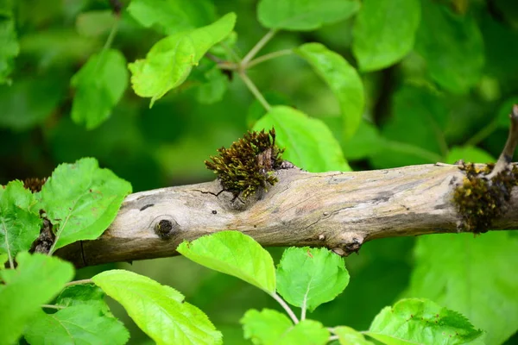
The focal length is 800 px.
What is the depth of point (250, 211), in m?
0.320
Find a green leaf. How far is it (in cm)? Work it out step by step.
Position in the image: (176, 58)
Opposite edges: (134, 89), (235, 15)
Span in the image = √((235 - 134)² + (89 - 15)²) = 125 px
Physical span ≈ 5.5 cm
Distance from the camera = focal length × physical span / span in the image = 800 × 5.5 / 125 = 35.2 cm
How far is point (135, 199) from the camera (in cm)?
33.8
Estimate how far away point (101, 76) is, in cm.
42.6
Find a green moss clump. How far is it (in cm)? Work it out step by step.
Position in the image: (248, 163)
Opposite edges: (220, 180), (275, 146)
Span in the image = √((275 - 220)² + (180 - 146)²) = 65 px
Physical span ≈ 2.6 cm
Distance from the camera = focal length × physical span / span in the image = 800 × 2.6 / 65 = 32.0 cm
